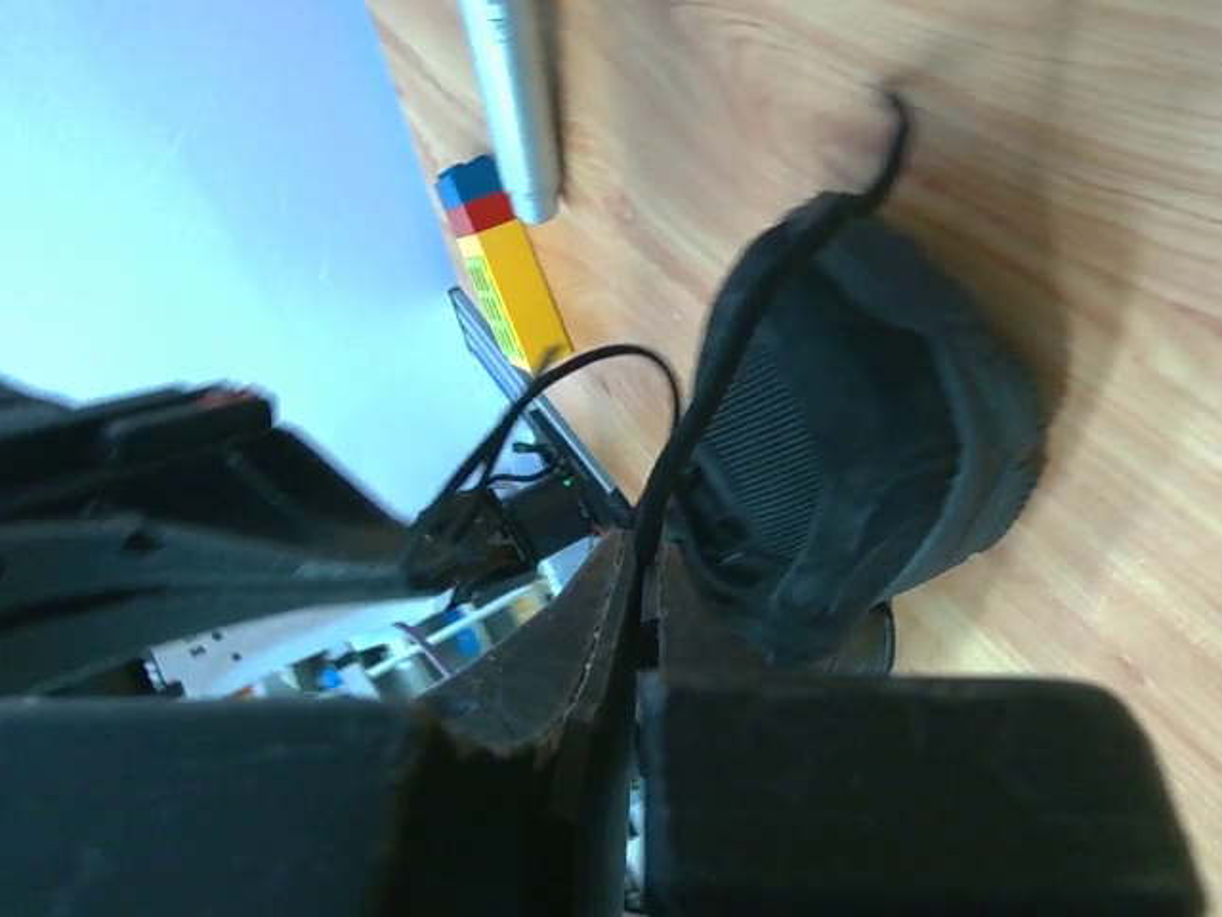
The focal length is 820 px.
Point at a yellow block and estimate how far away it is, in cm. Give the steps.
Location: (497, 253)
Opposite edges: (486, 229), (539, 362)
Apparent span = √((539 - 486)² + (362 - 229)²) = 143 px
Physical span ≈ 9.2 cm
Distance from the camera = focal length × physical span / apparent span = 820 × 9.2 / 143 = 52.8 cm
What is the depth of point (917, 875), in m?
0.029
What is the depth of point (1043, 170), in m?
0.175
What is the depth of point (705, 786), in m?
0.031
